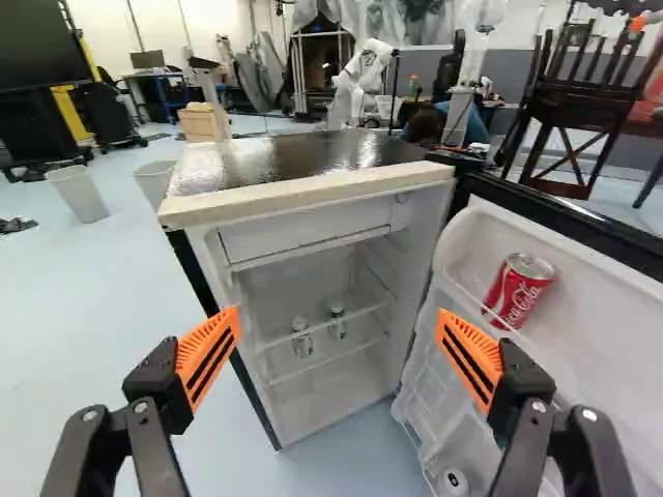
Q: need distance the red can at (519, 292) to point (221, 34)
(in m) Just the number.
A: 8.529
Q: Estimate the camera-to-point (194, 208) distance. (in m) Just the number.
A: 0.290
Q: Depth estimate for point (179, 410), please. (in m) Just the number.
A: 0.113
